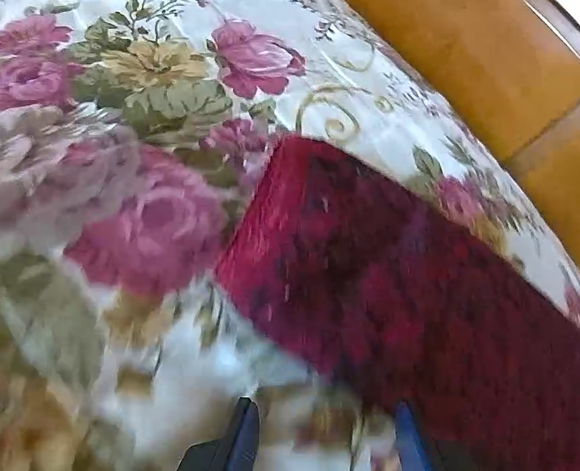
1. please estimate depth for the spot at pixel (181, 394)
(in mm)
108
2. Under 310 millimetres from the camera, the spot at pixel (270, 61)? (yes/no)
yes
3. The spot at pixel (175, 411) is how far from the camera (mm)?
104
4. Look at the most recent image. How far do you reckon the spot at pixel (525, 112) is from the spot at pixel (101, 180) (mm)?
426
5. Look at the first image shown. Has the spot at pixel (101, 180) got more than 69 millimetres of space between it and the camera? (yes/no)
yes
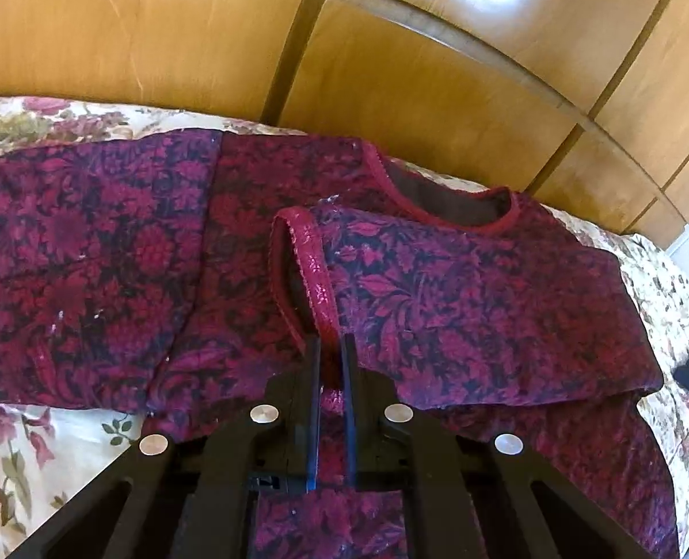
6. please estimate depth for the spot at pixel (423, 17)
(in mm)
278
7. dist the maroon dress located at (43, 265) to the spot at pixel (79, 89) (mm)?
274
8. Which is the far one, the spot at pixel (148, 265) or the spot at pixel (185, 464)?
spot at pixel (148, 265)
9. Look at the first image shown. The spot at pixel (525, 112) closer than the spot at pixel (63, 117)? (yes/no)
no
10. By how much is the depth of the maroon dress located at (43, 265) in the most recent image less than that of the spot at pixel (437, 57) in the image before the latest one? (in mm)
306
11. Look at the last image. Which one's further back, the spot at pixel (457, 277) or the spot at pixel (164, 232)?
spot at pixel (457, 277)
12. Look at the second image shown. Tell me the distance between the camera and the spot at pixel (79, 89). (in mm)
258
